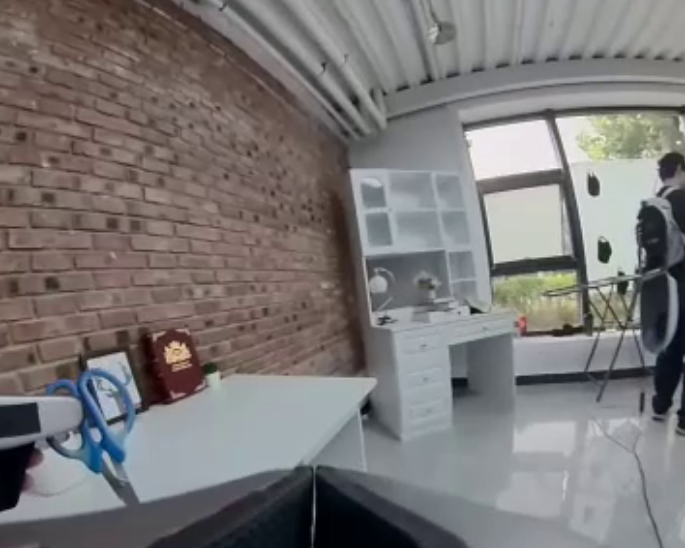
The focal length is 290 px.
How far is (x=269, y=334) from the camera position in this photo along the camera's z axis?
1.39 m

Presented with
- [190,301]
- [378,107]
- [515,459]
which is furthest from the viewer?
[378,107]

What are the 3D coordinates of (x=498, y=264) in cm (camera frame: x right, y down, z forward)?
(151.1, -12.8, 271.9)

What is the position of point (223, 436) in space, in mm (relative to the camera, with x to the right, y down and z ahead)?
(-249, 337, 519)

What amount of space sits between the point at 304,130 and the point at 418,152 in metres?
1.19

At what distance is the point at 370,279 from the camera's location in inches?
85.58

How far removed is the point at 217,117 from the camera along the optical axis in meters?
1.29

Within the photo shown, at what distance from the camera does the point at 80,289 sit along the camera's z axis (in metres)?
0.63

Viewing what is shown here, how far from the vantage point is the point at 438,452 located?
1.52m

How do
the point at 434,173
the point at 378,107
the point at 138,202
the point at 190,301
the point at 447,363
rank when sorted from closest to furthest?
1. the point at 138,202
2. the point at 190,301
3. the point at 447,363
4. the point at 434,173
5. the point at 378,107

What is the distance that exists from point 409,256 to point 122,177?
2007 mm

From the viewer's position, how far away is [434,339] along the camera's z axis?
1.82 m

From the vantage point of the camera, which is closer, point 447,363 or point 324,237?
point 447,363

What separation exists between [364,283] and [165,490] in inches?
74.34

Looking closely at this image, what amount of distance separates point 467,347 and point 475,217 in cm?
114.6

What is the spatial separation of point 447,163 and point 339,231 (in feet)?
4.07

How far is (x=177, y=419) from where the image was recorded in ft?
2.04

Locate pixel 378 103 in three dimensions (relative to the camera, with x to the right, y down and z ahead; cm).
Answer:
(35.7, -164.6, 270.6)

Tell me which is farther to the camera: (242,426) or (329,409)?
(329,409)

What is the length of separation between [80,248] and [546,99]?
140.21 inches

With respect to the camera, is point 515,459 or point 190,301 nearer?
point 190,301

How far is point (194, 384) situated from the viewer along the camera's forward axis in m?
0.83

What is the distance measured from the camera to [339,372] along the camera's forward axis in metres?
2.04
